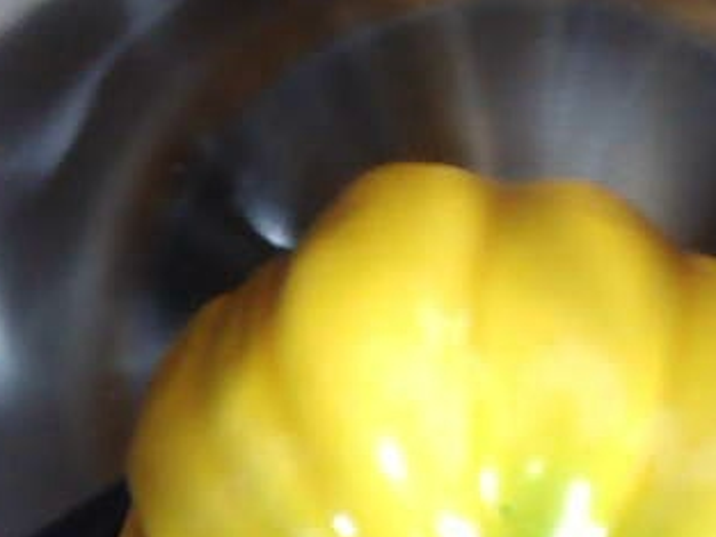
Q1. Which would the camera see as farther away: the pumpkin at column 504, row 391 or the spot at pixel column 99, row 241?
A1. spot at pixel column 99, row 241

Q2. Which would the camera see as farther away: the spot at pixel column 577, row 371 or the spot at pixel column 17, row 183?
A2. spot at pixel column 17, row 183

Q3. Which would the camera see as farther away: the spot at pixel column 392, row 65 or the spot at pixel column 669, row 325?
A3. spot at pixel column 392, row 65

